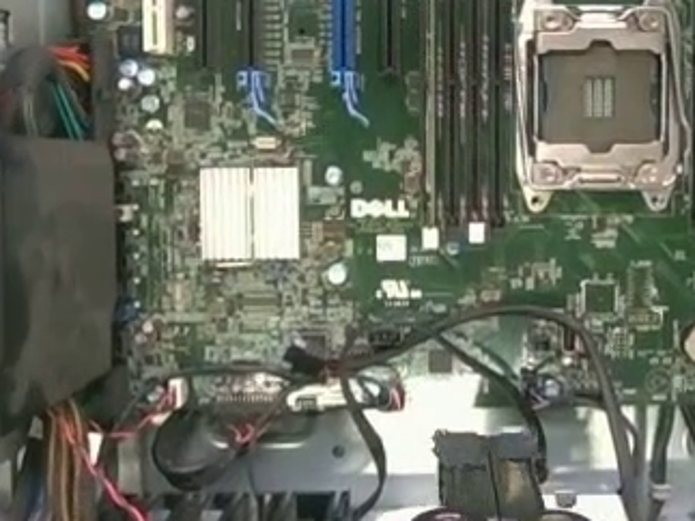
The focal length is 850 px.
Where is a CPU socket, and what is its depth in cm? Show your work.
Location: (597, 67)
Endpoints: (602, 5), (602, 190)
Apparent span = 190 - 5 = 185 px
True span: about 8.6 cm
Depth = focal length * true span / apparent span = 850 * 8.6 / 185 = 39.5 cm
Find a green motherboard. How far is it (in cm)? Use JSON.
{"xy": [444, 39], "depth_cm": 39.1}
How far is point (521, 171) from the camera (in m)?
0.40
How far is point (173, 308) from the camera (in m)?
0.40
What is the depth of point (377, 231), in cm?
39.6
